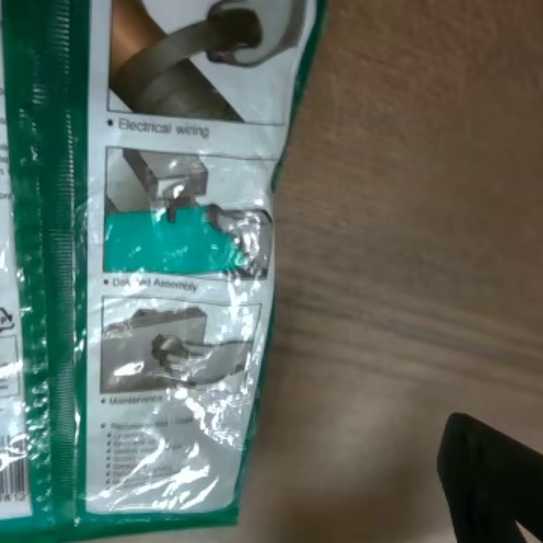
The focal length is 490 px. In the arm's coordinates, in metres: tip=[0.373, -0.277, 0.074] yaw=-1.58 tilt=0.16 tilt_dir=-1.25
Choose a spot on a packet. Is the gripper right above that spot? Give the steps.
Packet: pixel (52, 236)
Spot straight below the gripper: (169, 299)
Gap right in the picture ≈ -0.033 m
Gap up in the picture ≈ 0.023 m
Picture right, in the arm's axes = (cos(yaw), sin(yaw)) = (cos(-1.58), sin(-1.58)) = (-0.009, -1.000)
Picture up, in the arm's axes = (-sin(yaw), cos(yaw)) = (1.000, -0.009)
Move = gap right * picture right + gap up * picture up = -0.033 * (-0.009, -1.000) + 0.023 * (1.000, -0.009) = (0.023, 0.033) m
Target = tip + move = (0.373, -0.277) + (0.023, 0.033) = (0.396, -0.244) m
Length of the move = sqrt(0.023^2 + 0.033^2) = 0.040 m
Lined up (within 0.02 m)? 0.040 >= 0.02, so no
